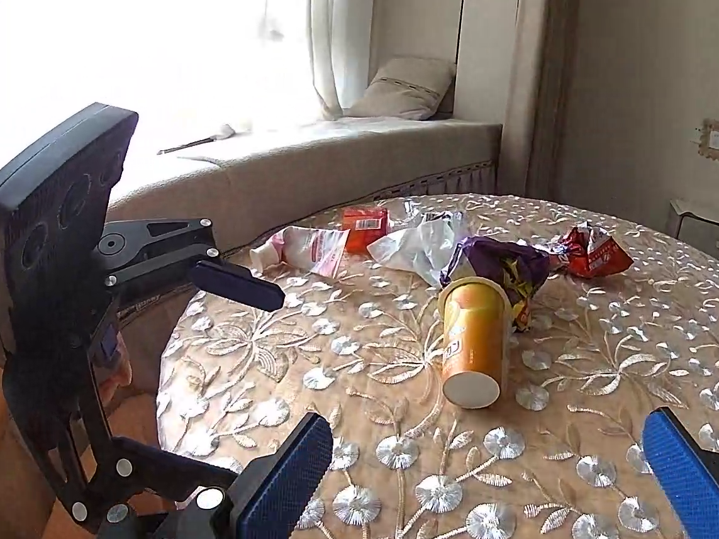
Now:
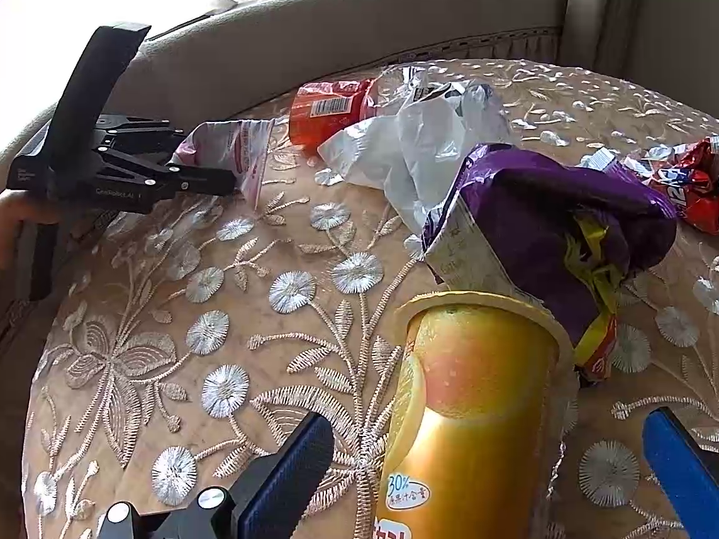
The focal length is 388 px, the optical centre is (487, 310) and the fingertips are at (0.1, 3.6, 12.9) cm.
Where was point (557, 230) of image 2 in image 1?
[500, 268]
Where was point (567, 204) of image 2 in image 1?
[502, 255]
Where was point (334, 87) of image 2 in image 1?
[366, 212]
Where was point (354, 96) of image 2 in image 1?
[381, 219]
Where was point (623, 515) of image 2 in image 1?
[545, 371]
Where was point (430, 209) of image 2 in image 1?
[440, 270]
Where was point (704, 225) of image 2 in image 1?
[581, 272]
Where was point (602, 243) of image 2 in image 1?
[518, 272]
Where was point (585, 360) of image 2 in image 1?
[517, 315]
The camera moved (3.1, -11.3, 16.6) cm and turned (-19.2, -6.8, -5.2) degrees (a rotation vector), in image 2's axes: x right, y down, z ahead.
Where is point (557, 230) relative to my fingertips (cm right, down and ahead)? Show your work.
Same point in image 1: (500, 268)
Lens distortion: small
Corrected for the turn = (500, 268) rotated by (19.2, 6.8, 5.2) degrees = (561, 128)
Parallax in y = 128 - 230 = -102 px
Pixels from centre = 128 - 310 = -182 px
Depth = (focal length * move down - pixels from centre * move ahead) / parallax = (388 * (-11.3) - (-182) * 16.6) / (-102) = (-4384.4 - (-3021.2)) / (-102) = -1363.2 / (-102) = 13.4 cm
Right of the camera = (x - centre x) * depth / focal length = (557 - 487) * 13.4 / 388 = 2.4 cm
Down from the camera = (y - centre y) * depth / focal length = (230 - 310) * 13.4 / 388 = -2.8 cm
Offset = (right, down, depth) - fingertips = (2.4, -2.8, 13.4) - (0.1, 3.6, 12.9) = (2.3, -6.4, 0.5) cm
Between the fingers? no
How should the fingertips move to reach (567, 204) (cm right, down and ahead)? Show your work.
Same point in image 1: (502, 255)
Lens distortion: small
Corrected for the turn = (502, 255) rotated by (19.2, 6.8, 5.2) degrees = (565, 112)
Parallax in y = 112 - 204 = -92 px
Pixels from centre = 112 - 310 = -198 px
Depth = (focal length * move down - pixels from centre * move ahead) / parallax = (388 * (-11.3) - (-198) * 16.6) / (-92) = (-4384.4 - (-3286.8)) / (-92) = -1097.6 / (-92) = 11.9 cm
Right of the camera: about 2.6 cm
Down from the camera: about -3.4 cm
Offset = (right, down, depth) - fingertips = (2.6, -3.4, 11.9) - (0.1, 3.6, 12.9) = (2.5, -7.0, -1.0) cm
Between the fingers? no
